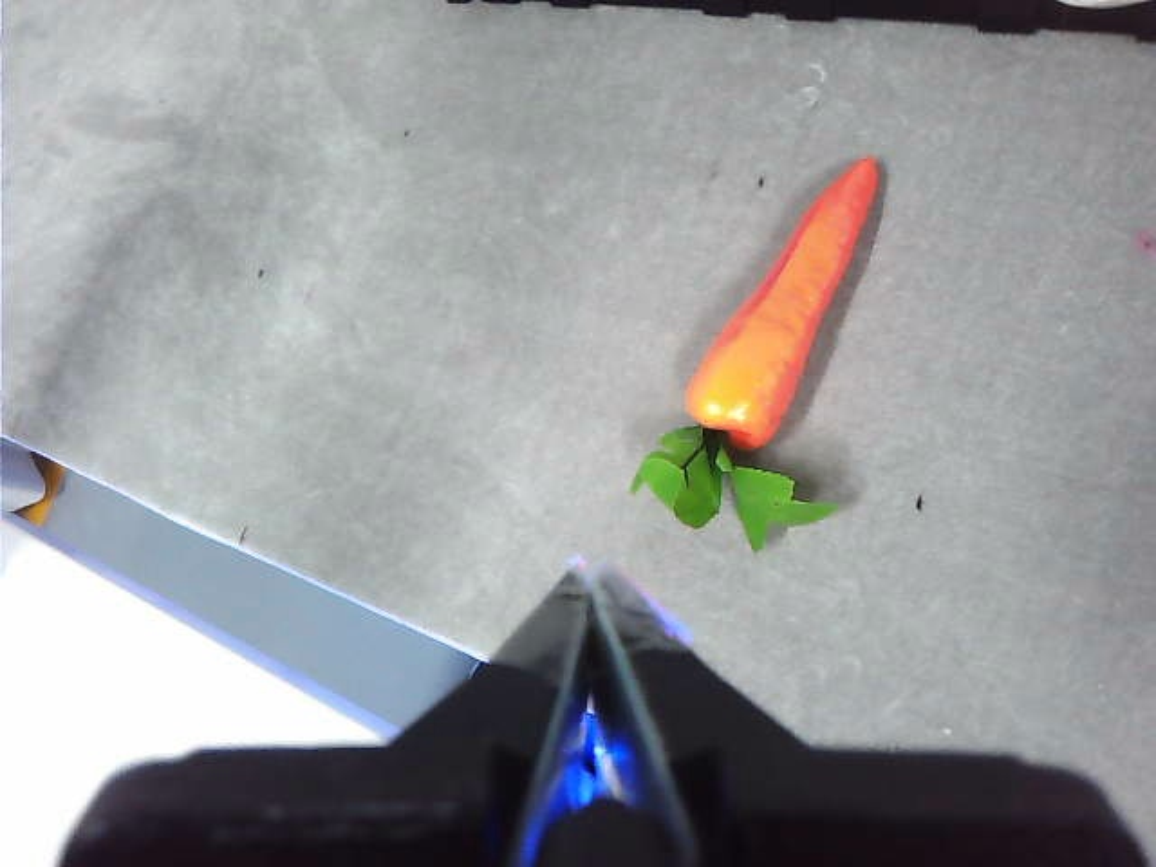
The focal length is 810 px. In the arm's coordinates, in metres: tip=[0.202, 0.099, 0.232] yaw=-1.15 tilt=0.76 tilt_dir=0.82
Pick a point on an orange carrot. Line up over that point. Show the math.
Orange carrot: pixel (786, 313)
Spot straight below the gripper: (776, 658)
Gap right in the image: about 0.017 m
Gap up in the image: about 0.138 m
Image right, in the arm's axes = (cos(yaw), sin(yaw)) = (cos(-1.15), sin(-1.15)) = (0.408, -0.913)
Image up, in the arm's axes = (-sin(yaw), cos(yaw)) = (0.913, 0.408)
Move = gap right * image right + gap up * image up = 0.017 * (0.408, -0.913) + 0.138 * (0.913, 0.408) = (0.133, 0.041) m
Target = tip + move = (0.202, 0.099) + (0.133, 0.041) = (0.335, 0.140) m
Distance to move = sqrt(0.133^2 + 0.041^2) = 0.139 m
Lined up already (within 0.02 m)? 0.139 >= 0.02, so no
